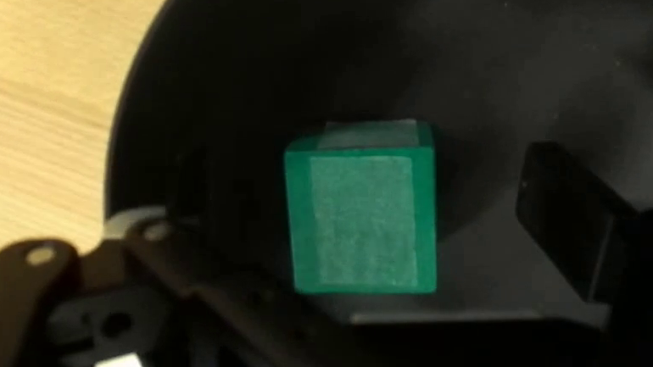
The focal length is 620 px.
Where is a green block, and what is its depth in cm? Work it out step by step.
Pixel: (361, 224)
Endpoints: (359, 123), (362, 294)
Size in the image = sqrt((362 - 359)**2 + (294 - 123)**2) = 171 px
True size ~ 4.6 cm
Distance from the camera = focal length * true size / size in the image = 620 * 4.6 / 171 = 16.7 cm
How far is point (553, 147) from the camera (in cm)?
15.5
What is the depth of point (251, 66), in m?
0.160
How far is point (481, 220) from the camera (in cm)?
17.9
